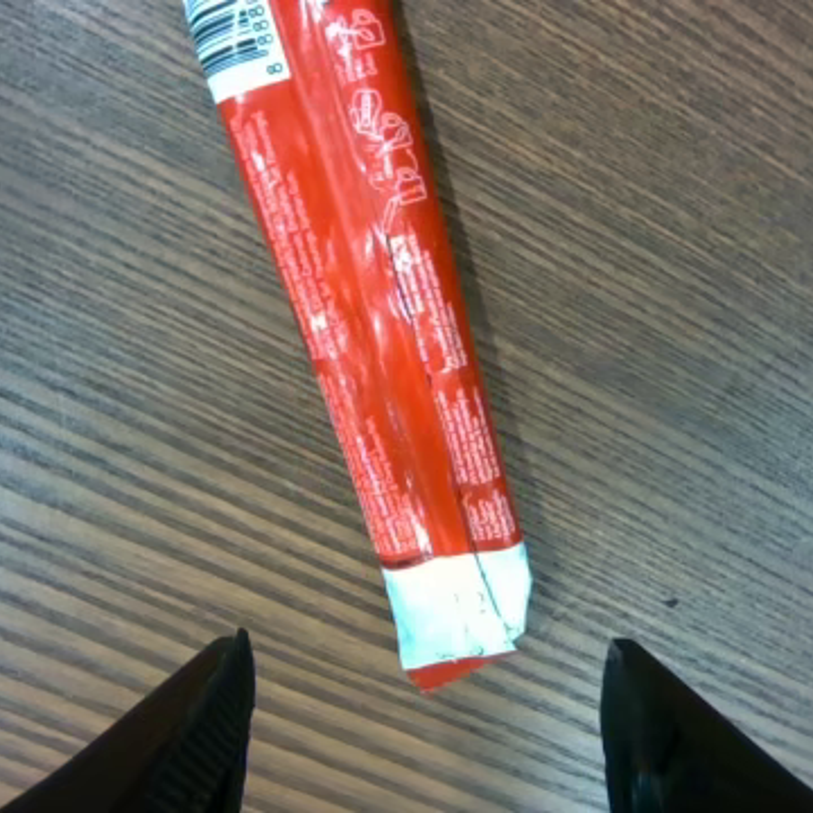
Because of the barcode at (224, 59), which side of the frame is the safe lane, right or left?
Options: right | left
right

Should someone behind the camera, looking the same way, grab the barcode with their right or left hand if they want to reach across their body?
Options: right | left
right

